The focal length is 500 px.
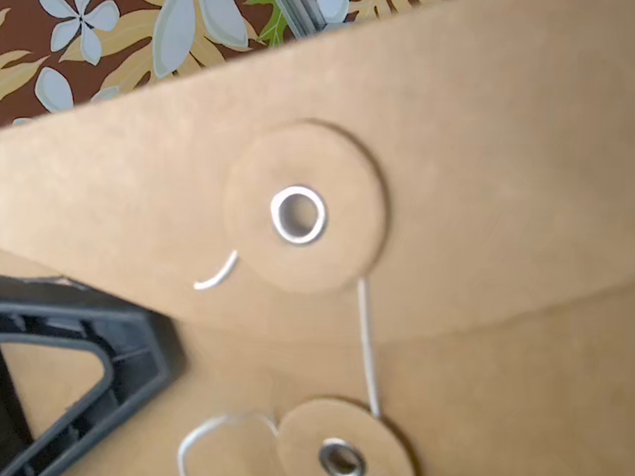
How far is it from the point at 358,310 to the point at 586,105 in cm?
3.5

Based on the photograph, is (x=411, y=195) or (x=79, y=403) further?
(x=79, y=403)

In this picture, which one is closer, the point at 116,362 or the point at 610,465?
the point at 610,465

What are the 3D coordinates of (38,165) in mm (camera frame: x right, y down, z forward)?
(-52, -13, 86)

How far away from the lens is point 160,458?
102 mm

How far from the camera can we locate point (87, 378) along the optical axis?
98 millimetres

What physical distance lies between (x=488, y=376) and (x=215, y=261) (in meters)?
0.043

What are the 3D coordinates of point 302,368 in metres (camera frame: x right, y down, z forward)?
(-0.003, 0.021, 0.084)

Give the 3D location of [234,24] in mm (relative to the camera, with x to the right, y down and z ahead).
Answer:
(-130, -294, 760)

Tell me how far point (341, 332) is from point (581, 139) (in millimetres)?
38

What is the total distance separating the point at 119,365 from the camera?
0.091 m

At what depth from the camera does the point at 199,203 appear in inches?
3.09

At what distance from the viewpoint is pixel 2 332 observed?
0.091 meters

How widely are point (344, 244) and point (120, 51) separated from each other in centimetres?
67.0

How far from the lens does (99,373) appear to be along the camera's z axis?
0.096 meters

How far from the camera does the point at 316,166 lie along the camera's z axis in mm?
69

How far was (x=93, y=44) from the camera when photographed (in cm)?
61.3

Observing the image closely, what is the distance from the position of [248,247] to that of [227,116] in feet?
0.060

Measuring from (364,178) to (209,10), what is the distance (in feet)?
2.428

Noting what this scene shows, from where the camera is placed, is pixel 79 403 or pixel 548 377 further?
pixel 79 403

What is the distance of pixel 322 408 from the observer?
3.27 inches
